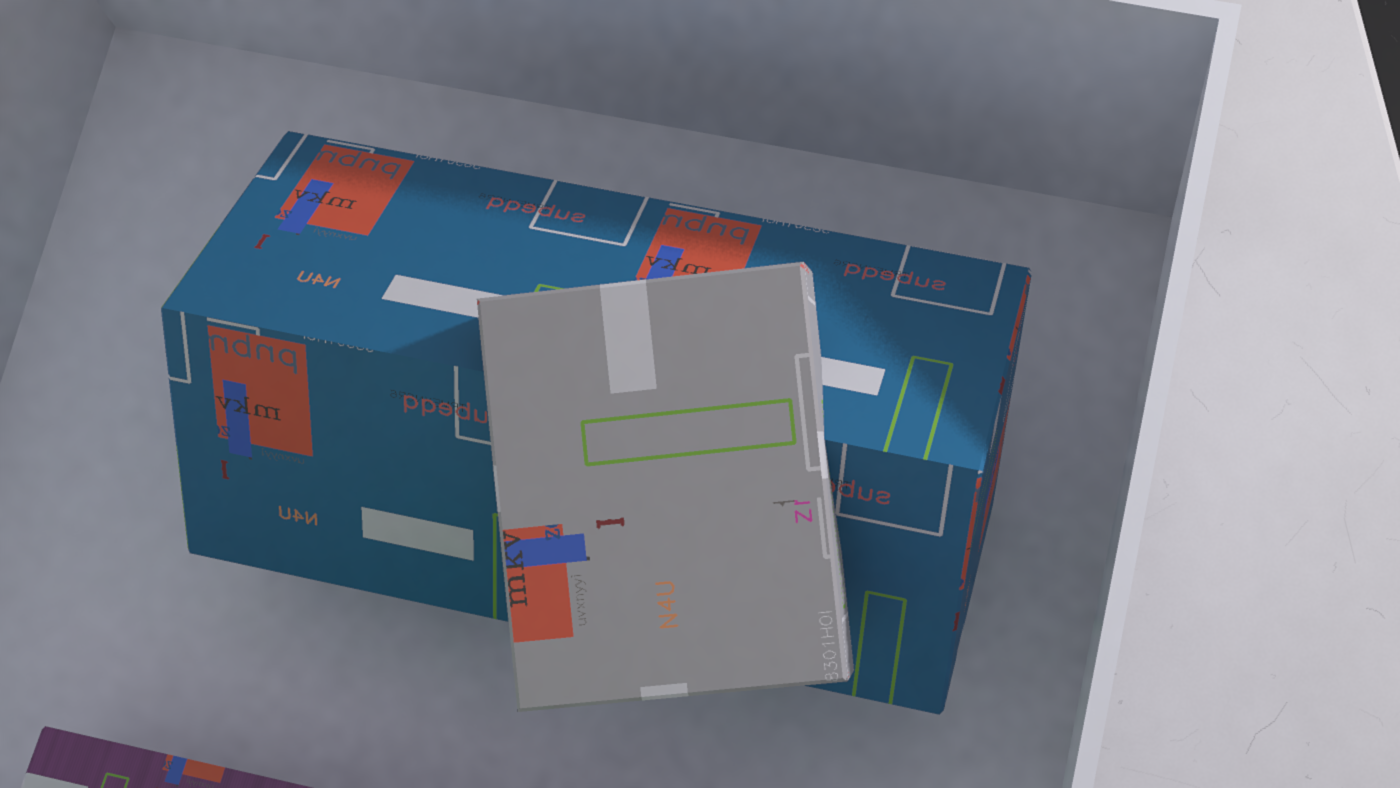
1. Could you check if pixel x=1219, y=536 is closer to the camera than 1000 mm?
Yes
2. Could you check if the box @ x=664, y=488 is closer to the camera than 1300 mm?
Yes
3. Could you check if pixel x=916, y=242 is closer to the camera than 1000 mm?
Yes
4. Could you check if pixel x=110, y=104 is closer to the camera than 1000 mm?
Yes
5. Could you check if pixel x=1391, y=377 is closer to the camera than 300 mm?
No
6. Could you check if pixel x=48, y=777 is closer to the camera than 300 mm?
No
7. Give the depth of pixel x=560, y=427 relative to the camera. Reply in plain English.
From where the picture was taken, pixel x=560, y=427 is about 512 mm away.
